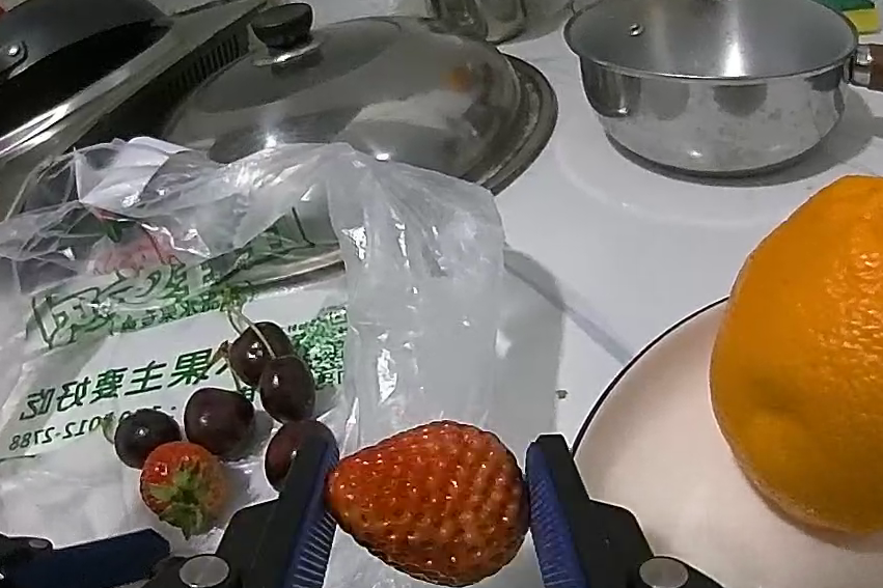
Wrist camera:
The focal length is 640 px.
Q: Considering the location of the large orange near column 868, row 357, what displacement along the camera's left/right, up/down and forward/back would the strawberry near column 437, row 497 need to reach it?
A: 9.1 centimeters right, 2.2 centimeters up, 0.4 centimeters forward
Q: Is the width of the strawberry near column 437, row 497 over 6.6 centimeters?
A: No
